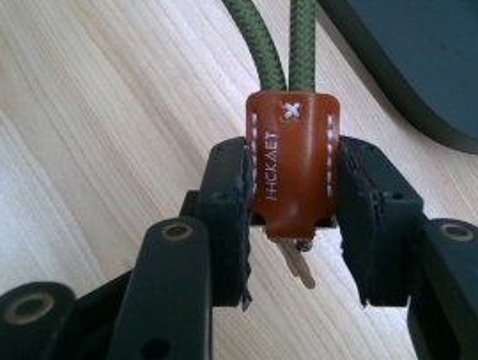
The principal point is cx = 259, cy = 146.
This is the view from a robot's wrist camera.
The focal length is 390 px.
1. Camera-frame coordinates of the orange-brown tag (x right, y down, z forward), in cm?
(0.8, -0.7, 9.3)
